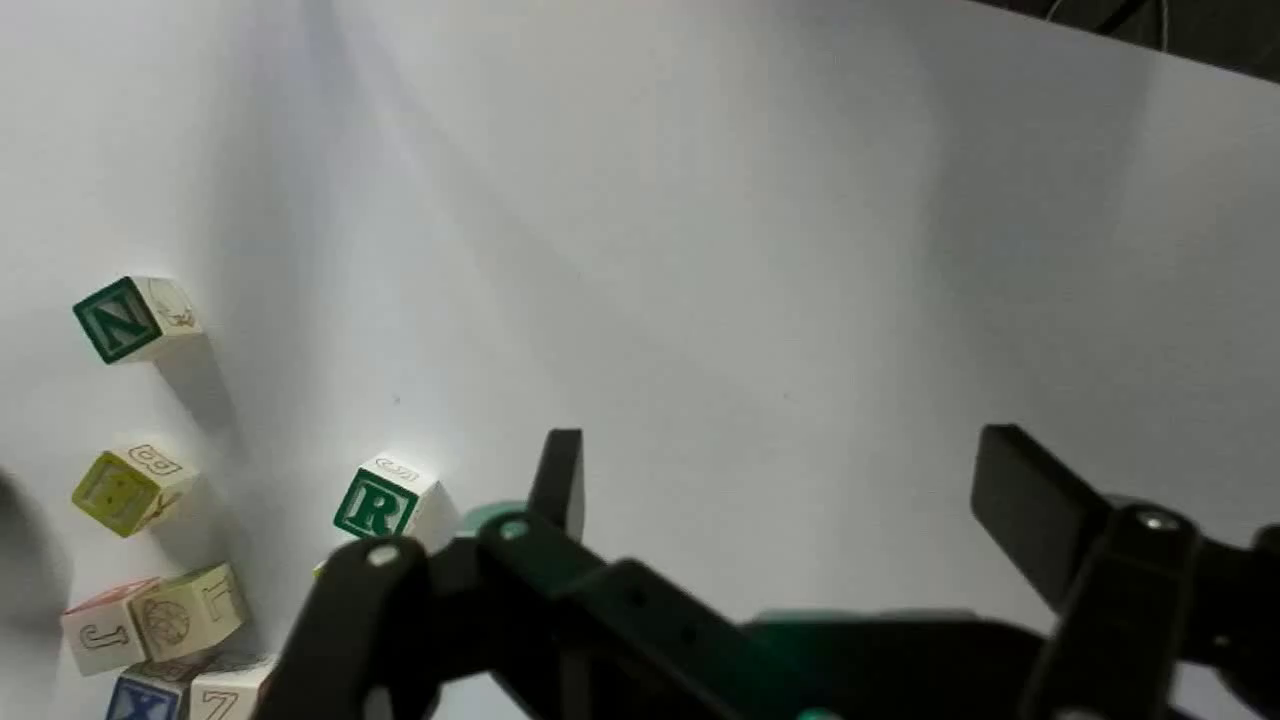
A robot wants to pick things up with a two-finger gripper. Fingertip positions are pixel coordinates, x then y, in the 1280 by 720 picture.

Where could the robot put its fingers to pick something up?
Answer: [[355, 444], [433, 538]]

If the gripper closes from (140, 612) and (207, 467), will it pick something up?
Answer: No

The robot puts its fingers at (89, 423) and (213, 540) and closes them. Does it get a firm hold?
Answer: Yes

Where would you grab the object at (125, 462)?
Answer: [[107, 444], [203, 514]]

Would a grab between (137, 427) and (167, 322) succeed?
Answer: No

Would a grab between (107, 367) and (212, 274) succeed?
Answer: Yes

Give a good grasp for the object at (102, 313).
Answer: [[148, 382], [167, 254]]

